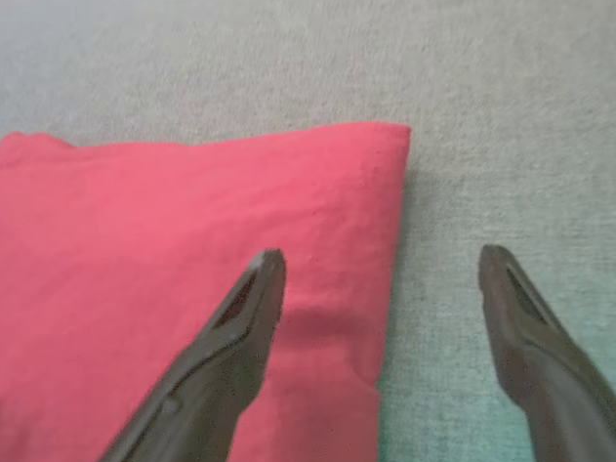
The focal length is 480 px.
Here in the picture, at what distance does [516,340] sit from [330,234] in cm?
6.9

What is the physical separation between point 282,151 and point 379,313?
6.4cm

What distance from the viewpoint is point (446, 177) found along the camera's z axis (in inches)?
6.35

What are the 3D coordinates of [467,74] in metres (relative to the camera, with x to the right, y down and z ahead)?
(0.063, -0.062, 0.184)

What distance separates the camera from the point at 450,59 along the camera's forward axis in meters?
0.191

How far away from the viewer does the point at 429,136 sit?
17.4cm

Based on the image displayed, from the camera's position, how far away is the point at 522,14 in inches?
7.60

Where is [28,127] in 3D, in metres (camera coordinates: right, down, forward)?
(-0.150, -0.056, 0.280)

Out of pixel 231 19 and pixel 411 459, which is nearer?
pixel 411 459

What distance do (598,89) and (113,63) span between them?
0.833 feet

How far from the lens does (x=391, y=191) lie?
148 millimetres

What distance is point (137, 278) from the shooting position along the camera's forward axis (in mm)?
146

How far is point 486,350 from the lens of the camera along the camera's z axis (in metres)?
0.130

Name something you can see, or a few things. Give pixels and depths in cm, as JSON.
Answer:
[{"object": "cloth", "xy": [90, 292], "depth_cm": 14.9}]

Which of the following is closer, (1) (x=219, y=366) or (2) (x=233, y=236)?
(1) (x=219, y=366)

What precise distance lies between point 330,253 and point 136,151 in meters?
0.098

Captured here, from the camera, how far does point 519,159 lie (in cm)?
15.5

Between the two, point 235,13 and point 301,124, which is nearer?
point 301,124
